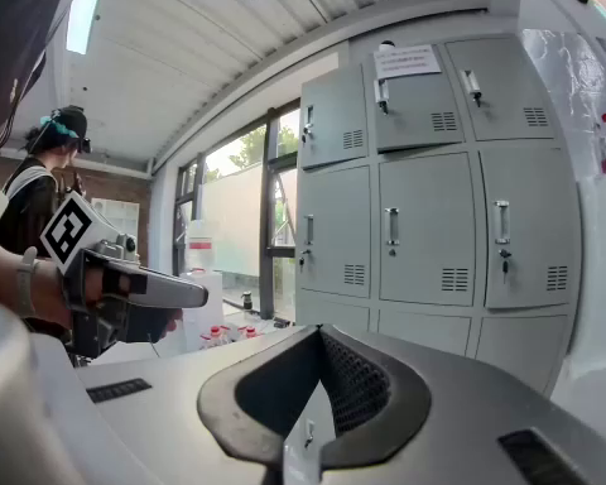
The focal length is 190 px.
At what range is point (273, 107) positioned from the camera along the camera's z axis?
5.555ft

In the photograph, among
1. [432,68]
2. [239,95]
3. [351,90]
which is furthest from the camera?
[239,95]

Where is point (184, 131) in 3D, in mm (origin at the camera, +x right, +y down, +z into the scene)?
(-1597, -1411, 2112)

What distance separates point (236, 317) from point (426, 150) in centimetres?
213.6

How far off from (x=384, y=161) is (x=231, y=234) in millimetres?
1964

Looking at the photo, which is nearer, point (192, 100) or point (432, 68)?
point (432, 68)

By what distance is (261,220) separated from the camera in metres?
1.761

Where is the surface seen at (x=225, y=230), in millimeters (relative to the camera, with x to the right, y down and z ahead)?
(-928, -135, 2227)

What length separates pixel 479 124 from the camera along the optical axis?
0.332 m

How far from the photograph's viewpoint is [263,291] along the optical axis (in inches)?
72.53

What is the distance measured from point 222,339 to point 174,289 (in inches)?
56.67

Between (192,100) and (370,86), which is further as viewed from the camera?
(192,100)

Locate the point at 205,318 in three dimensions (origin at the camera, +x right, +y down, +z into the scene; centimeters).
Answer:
(-83.5, 65.0, 151.5)

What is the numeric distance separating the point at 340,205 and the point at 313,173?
0.160 m

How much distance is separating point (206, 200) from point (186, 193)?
2.138 ft

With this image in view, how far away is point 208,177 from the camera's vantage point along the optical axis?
8.138 ft

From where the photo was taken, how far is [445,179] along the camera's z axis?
0.407m

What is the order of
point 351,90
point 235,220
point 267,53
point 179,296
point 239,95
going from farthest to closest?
point 235,220, point 239,95, point 267,53, point 351,90, point 179,296

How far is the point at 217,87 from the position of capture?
1.628 metres

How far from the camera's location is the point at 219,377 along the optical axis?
0.196 ft

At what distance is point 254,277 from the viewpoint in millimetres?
2000

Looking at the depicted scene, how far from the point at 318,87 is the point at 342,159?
1.168ft

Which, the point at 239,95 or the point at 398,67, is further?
the point at 239,95
